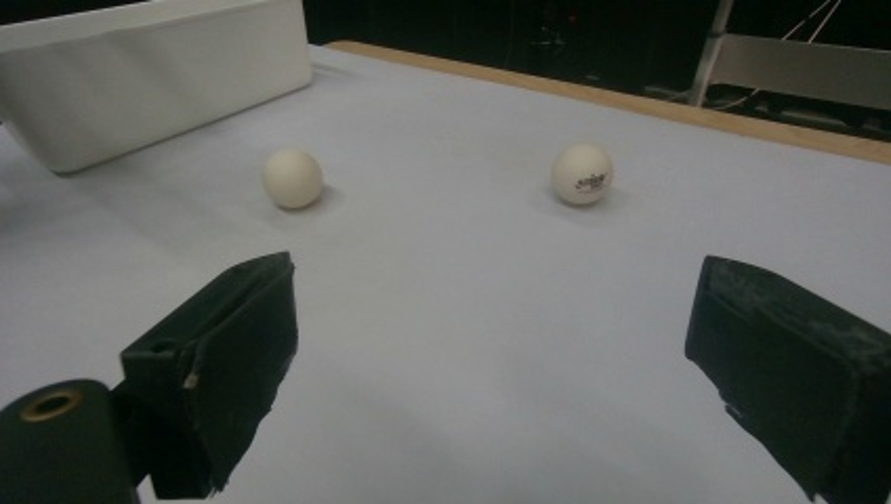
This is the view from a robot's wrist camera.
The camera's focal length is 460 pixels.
When the ball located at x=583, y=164 is moved to the white plastic bin located at x=125, y=74, is the motion up or down in the image? Up.
Is the ball too broad to fit between fingers with a 1.8 centimetres opening? Answer yes or no. Yes.
With the ball as the reference, is the white plastic bin located at x=125, y=74 to its left or right in the image? Left.
